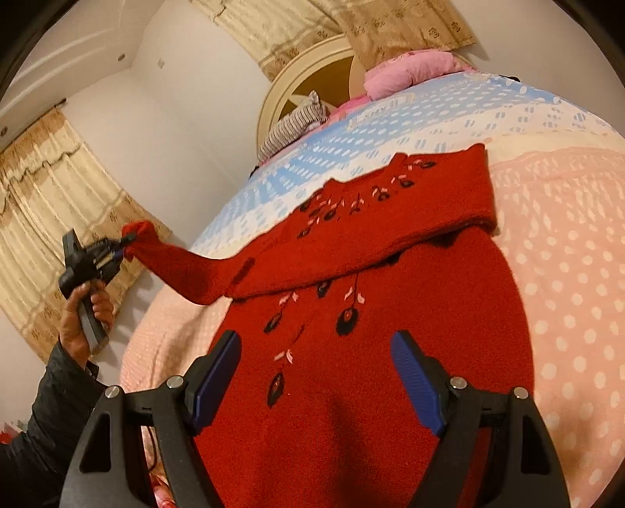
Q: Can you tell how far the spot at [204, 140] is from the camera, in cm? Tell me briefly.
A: The spot at [204, 140] has a depth from the camera of 186.7 cm.
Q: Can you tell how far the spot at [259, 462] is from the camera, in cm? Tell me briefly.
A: The spot at [259, 462] has a depth from the camera of 13.4 cm.
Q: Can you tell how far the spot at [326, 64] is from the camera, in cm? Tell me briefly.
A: The spot at [326, 64] has a depth from the camera of 112.6 cm.
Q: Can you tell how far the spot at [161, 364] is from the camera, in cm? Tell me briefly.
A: The spot at [161, 364] has a depth from the camera of 36.8 cm.
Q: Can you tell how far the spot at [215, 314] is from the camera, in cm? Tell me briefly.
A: The spot at [215, 314] has a depth from the camera of 35.3 cm.
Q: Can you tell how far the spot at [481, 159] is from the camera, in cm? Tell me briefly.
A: The spot at [481, 159] has a depth from the camera of 21.6 cm.
